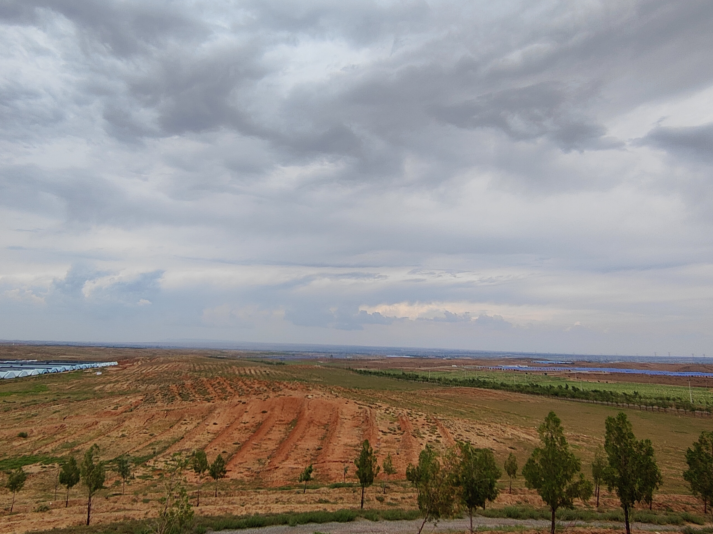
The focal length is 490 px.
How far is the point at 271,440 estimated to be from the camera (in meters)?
58.3

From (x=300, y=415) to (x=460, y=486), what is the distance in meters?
51.2

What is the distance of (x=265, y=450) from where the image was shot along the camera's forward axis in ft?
178

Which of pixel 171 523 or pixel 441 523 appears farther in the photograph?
pixel 441 523

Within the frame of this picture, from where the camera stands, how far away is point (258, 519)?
29127 mm

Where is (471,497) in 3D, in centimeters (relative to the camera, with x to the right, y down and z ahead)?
(516, 1124, 2419)

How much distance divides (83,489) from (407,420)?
1950 inches

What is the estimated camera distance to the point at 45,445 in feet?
165

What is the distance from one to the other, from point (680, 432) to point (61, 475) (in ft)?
296

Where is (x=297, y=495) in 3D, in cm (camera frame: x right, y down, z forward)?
(-513, 1857, 3848)

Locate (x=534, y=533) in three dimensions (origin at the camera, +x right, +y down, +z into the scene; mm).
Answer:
(9172, 14643, 27698)

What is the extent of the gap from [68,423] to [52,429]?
9.99 feet

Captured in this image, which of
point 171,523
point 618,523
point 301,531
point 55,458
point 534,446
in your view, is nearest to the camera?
point 171,523

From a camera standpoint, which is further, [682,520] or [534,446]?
[534,446]

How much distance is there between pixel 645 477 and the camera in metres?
26.9

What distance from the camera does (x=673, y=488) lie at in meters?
50.5

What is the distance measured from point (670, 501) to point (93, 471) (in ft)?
149

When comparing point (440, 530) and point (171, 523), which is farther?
point (440, 530)

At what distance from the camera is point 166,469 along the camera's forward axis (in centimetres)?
4199

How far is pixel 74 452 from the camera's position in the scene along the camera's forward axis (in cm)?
4709

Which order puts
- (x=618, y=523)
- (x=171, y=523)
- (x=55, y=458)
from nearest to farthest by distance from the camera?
(x=171, y=523), (x=618, y=523), (x=55, y=458)

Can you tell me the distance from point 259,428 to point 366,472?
31.2 m

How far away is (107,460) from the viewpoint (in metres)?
44.8
